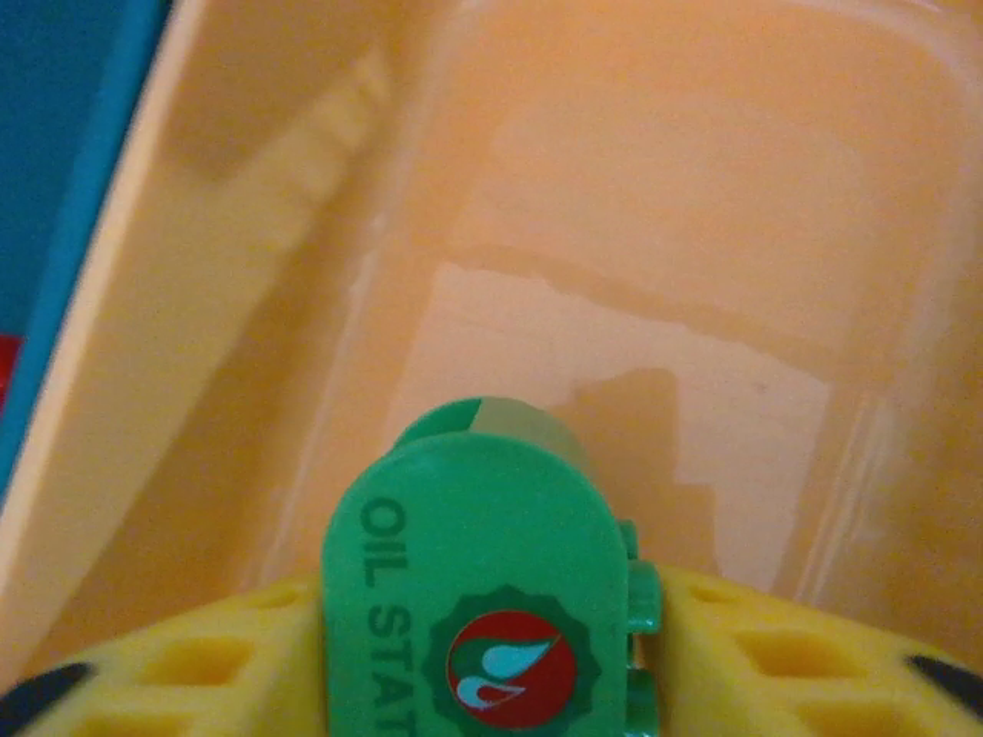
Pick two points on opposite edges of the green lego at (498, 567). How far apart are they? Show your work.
True span: about 4.5 cm
Opposite edges: (321, 567), (653, 567)
Span in pixels = 653 - 321 = 332 px
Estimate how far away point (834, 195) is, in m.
0.137
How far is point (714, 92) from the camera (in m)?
0.143
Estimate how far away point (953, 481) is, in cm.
11.6
